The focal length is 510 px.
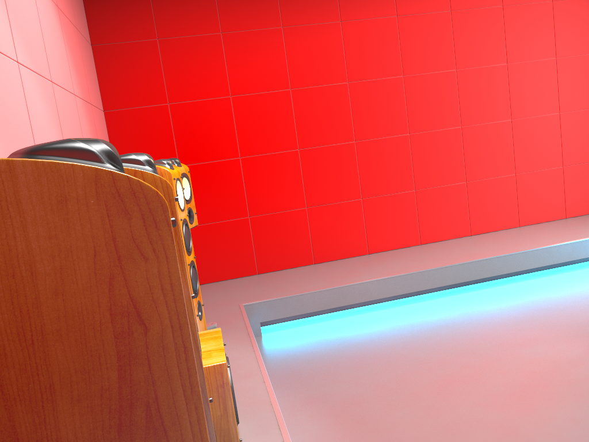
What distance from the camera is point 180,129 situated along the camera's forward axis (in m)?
4.10

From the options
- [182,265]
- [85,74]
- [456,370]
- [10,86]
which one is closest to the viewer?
[182,265]

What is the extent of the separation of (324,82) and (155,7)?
1.46 meters

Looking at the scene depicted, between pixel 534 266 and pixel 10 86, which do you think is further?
pixel 534 266

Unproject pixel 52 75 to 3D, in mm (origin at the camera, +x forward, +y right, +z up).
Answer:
(2535, -1205, 722)

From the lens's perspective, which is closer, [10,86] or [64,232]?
[64,232]

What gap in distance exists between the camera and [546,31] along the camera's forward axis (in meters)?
4.63

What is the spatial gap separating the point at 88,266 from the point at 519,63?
4948mm

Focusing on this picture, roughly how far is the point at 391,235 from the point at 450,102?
128 centimetres

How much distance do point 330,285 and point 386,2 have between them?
8.00 ft

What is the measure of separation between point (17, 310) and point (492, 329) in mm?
3169

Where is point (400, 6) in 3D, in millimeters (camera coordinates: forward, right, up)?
(4337, 897, 1822)

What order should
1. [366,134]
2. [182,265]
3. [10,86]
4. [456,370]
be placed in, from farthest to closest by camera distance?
[366,134] > [456,370] > [10,86] > [182,265]

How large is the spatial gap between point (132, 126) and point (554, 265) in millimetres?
3618

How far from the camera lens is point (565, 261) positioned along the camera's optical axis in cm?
401

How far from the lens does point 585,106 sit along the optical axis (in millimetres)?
4790

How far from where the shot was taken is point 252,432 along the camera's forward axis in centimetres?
190

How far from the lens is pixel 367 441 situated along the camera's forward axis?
7.14ft

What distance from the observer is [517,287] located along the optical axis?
3.87 meters

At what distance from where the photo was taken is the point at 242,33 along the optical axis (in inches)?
162

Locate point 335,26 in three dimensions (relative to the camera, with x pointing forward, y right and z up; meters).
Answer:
(4.25, 0.34, 1.62)

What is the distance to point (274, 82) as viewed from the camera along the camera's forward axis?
4204mm
